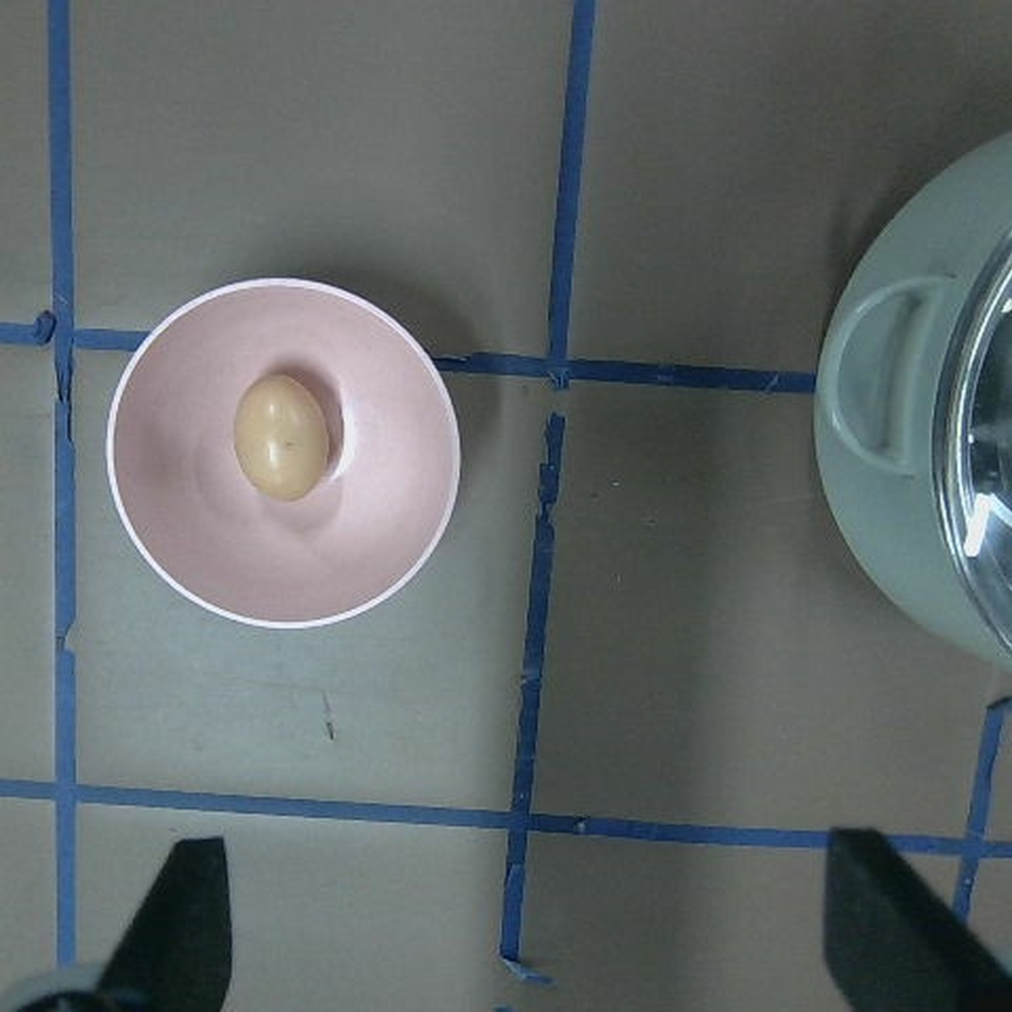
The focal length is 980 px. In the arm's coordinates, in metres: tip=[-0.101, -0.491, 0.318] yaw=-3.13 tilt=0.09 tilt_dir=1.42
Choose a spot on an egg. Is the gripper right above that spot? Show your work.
Egg: at (281, 441)
Going straight down, the gripper lands at: (478, 499)
Gap right in the image ≈ -0.090 m
Gap up in the image ≈ 0.034 m
Image right, in the arm's axes = (cos(yaw), sin(yaw)) = (cos(-3.13), sin(-3.13)) = (-1.000, -0.012)
Image up, in the arm's axes = (-sin(yaw), cos(yaw)) = (0.012, -1.000)
Move = gap right · image right + gap up · image up = -0.090 · (-1.000, -0.012) + 0.034 · (0.012, -1.000) = (0.090, -0.033) m
Goal = tip + move = (-0.101, -0.491) + (0.090, -0.033) = (-0.011, -0.524) m
Length of the move = √(0.090² + (-0.033)²) = 0.096 m
Lined up (within 0.02 m)? 0.096 ≥ 0.02, so no
